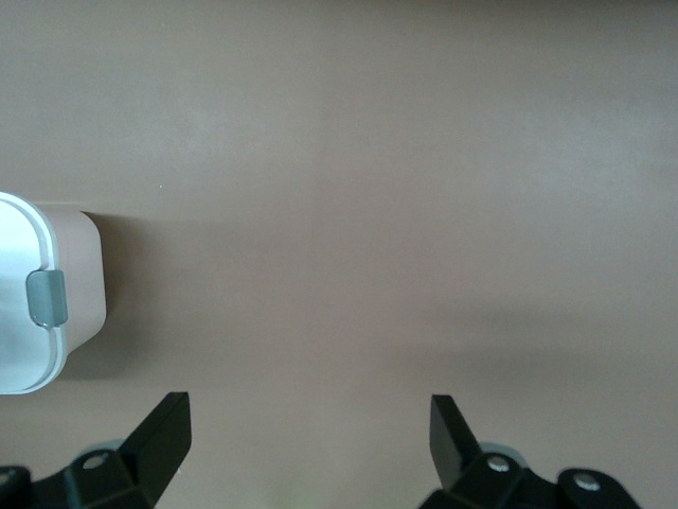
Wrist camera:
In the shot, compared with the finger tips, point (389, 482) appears lower.
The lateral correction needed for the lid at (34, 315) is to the left.
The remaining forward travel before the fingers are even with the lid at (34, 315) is 28cm.
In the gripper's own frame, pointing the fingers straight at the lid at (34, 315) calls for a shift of 32cm to the left and 4cm down.
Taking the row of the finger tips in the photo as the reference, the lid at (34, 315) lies above it.
